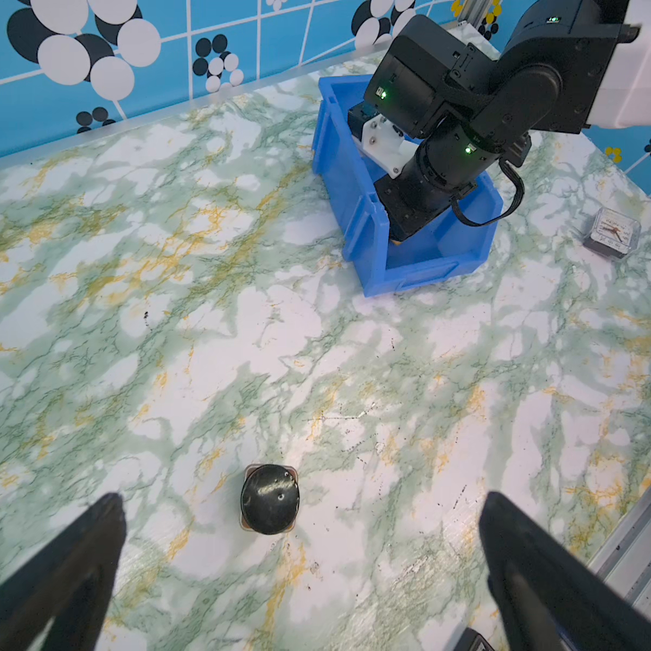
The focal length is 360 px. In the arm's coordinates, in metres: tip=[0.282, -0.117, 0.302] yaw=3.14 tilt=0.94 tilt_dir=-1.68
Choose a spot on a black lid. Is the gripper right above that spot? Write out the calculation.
Black lid: at (269, 499)
Where the gripper would land: (251, 508)
Gap right in the image ≈ 0.012 m
Gap up in the image ≈ 0.005 m
Image right, in the arm's axes = (cos(yaw), sin(yaw)) = (cos(3.14), sin(3.14)) = (-1.000, 0.002)
Image up, in the arm's axes = (-sin(yaw), cos(yaw)) = (-0.002, -1.000)
Move = gap right × image right + gap up × image up = 0.012 × (-1.000, 0.002) + 0.005 × (-0.002, -1.000) = (-0.012, -0.005) m
Goal = tip + move = (0.282, -0.117) + (-0.012, -0.005) = (0.270, -0.122) m
Distance to move = √((-0.012)² + (-0.005)²) = 0.013 m
Lined up (within 0.02 m)? 0.013 < 0.02, so yes
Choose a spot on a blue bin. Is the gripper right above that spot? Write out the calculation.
Blue bin: at (405, 270)
Where the gripper would land: (251, 508)
Gap right in the image ≈ 0.167 m
Gap up in the image ≈ 0.225 m
Image right, in the arm's axes = (cos(yaw), sin(yaw)) = (cos(3.14), sin(3.14)) = (-1.000, 0.002)
Image up, in the arm's axes = (-sin(yaw), cos(yaw)) = (-0.002, -1.000)
Move = gap right × image right + gap up × image up = 0.167 × (-1.000, 0.002) + 0.225 × (-0.002, -1.000) = (-0.167, -0.225) m
Goal = tip + move = (0.282, -0.117) + (-0.167, -0.225) = (0.115, -0.342) m
Distance to move = √((-0.167)² + (-0.225)²) = 0.280 m
Lined up (within 0.02 m)? 0.280 ≥ 0.02, so no
